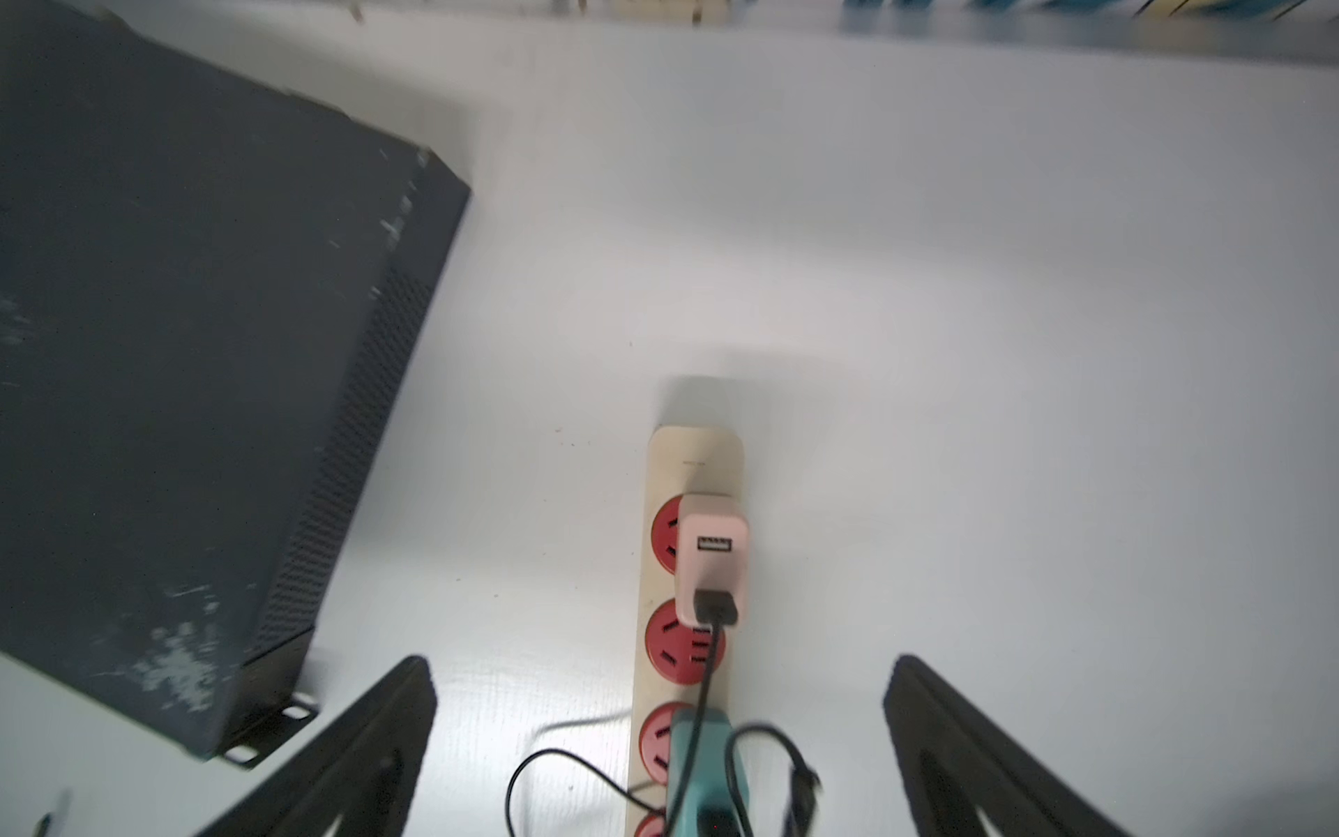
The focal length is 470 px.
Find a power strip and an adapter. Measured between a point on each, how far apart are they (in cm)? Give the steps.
Power strip: at (694, 457), depth ≈ 22.1 cm
Adapter: at (713, 527), depth ≈ 17.2 cm
Difference in the image plane ≈ 2.0 cm
Depth difference = 22.1 - 17.2 = 4.9 cm
Distance = √(difference in the image plane² + depth difference²) = √(2.0² + 4.9²) = 5.3 cm
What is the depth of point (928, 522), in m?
0.24
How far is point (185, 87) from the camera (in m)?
0.22
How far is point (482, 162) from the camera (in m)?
0.26
